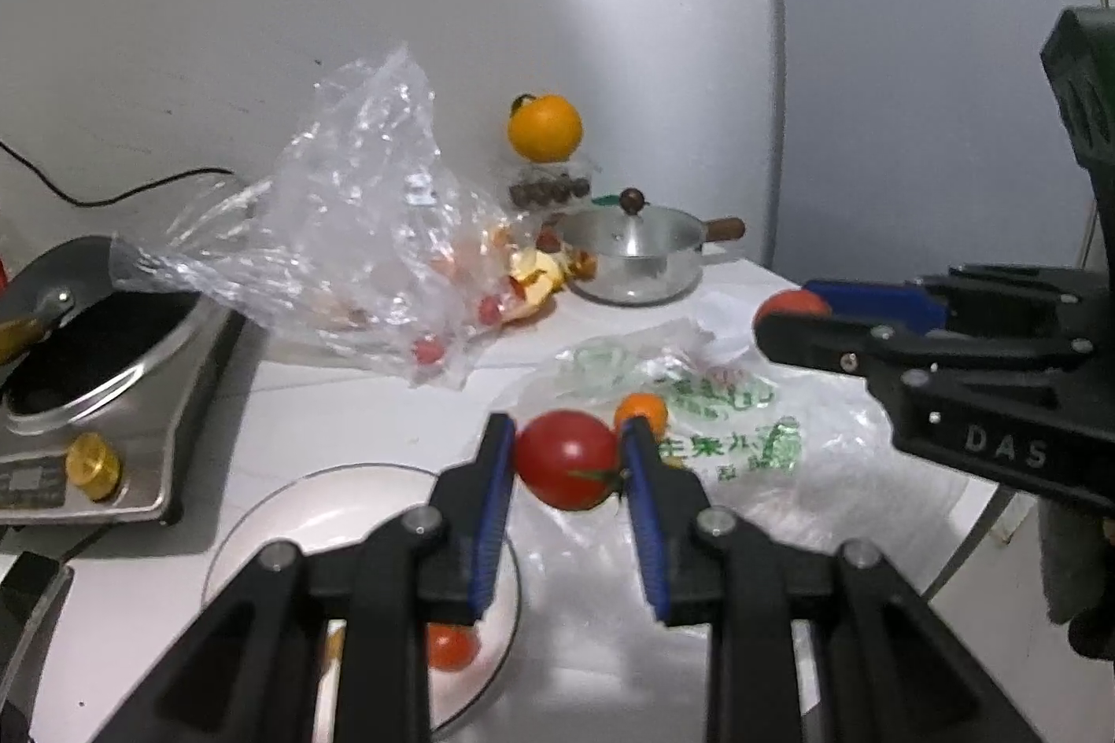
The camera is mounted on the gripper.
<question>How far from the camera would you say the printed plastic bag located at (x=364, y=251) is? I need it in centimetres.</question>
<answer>37.0 centimetres</answer>
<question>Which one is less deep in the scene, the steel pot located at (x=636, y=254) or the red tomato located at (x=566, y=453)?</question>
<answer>the red tomato</answer>
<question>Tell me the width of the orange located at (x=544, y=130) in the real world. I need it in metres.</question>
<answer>0.095 metres</answer>
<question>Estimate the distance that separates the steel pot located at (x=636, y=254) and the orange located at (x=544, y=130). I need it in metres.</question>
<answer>0.215 metres</answer>
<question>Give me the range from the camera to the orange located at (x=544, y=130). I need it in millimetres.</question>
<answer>568 millimetres</answer>
